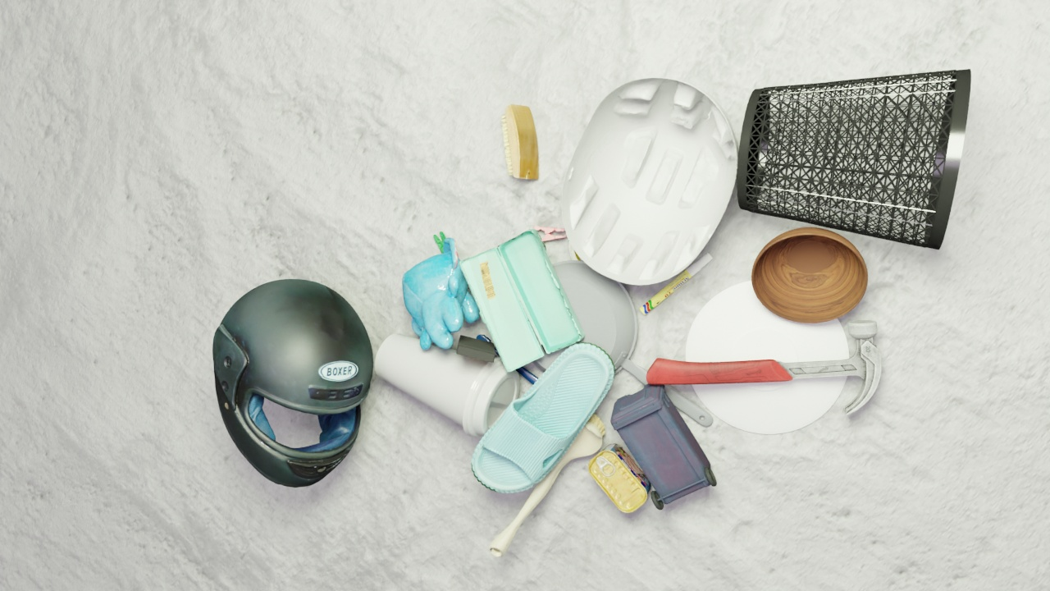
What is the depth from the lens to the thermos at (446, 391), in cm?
121.8
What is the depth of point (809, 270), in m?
1.005
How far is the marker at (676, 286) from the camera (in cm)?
113.8
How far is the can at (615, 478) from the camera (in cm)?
116.2
